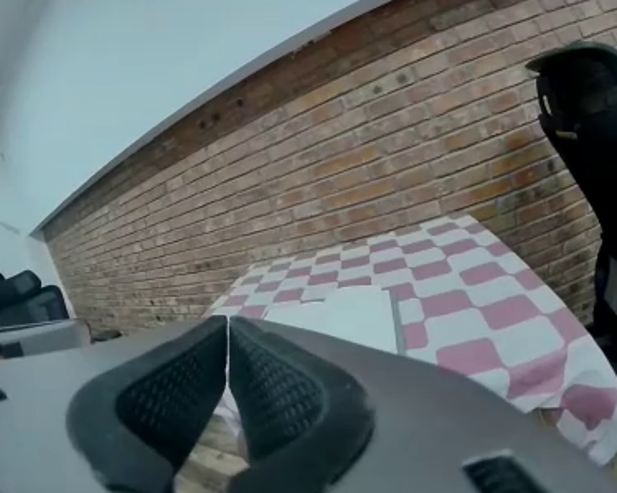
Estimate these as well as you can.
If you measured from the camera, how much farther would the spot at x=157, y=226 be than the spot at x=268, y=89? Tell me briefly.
0.339 m behind.
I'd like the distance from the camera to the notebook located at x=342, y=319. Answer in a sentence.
I'd estimate 0.513 m.
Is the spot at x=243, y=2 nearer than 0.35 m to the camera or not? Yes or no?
No
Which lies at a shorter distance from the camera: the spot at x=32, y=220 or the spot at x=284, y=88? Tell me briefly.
Closer: the spot at x=284, y=88
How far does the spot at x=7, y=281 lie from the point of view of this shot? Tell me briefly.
0.798 m or so.
